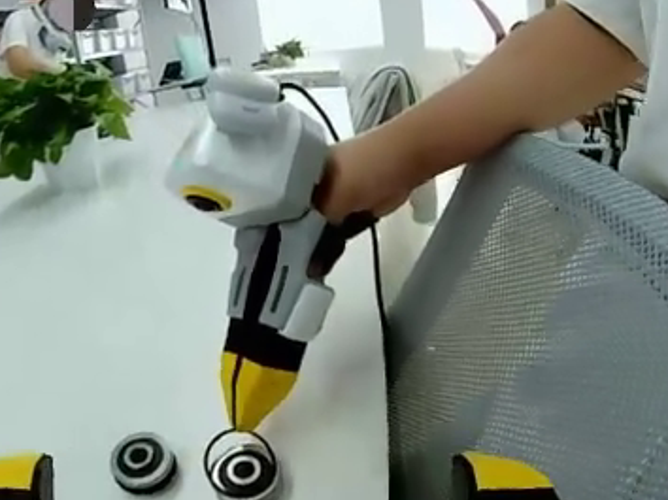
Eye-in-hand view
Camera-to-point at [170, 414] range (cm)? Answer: 25.1 centimeters
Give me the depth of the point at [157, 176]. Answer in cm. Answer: 74.5 centimeters
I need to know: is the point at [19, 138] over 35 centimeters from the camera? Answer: yes
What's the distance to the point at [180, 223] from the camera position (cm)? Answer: 53.5 centimeters
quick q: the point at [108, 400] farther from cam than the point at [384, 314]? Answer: no
